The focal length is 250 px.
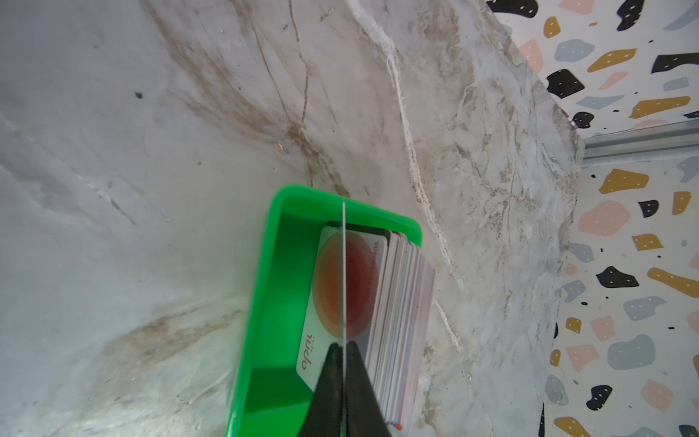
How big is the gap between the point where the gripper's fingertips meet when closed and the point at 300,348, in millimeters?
70

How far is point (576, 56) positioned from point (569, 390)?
1.519 ft

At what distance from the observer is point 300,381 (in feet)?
0.51

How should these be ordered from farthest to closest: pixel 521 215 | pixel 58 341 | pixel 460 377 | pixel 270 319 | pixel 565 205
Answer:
pixel 565 205 > pixel 521 215 > pixel 460 377 > pixel 270 319 > pixel 58 341

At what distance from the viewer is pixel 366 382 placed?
0.237 feet

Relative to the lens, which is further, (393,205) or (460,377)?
(460,377)

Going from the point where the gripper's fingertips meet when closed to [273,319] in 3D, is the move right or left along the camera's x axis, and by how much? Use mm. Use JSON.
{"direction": "left", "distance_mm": 41}

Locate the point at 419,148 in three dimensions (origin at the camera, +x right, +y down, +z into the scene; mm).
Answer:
(63, -53, 204)

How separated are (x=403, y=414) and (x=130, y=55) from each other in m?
0.21

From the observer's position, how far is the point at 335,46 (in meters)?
0.16

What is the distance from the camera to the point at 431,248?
21.7 centimetres

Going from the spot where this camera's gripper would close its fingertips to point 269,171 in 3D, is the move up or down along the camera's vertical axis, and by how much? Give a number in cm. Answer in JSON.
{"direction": "up", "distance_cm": 7.4}

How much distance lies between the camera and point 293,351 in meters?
0.15

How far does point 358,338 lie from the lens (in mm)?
123

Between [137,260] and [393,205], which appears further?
[393,205]

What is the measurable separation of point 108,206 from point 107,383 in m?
0.07

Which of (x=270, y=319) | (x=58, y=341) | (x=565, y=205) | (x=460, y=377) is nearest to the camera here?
(x=58, y=341)

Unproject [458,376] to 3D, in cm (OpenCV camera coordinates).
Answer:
(11.6, 15.2, 24.8)

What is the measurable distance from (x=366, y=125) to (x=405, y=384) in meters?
0.15

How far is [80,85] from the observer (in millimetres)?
100

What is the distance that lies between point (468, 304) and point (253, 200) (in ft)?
0.76

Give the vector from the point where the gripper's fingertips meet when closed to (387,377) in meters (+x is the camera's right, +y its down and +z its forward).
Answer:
(0.023, 0.024, 0.026)

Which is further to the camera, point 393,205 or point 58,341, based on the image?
point 393,205

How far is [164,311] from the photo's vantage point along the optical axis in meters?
0.12

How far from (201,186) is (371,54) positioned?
14.0 cm

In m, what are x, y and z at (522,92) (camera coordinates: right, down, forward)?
(0.211, -0.137, 0.289)

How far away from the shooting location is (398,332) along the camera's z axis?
0.12m
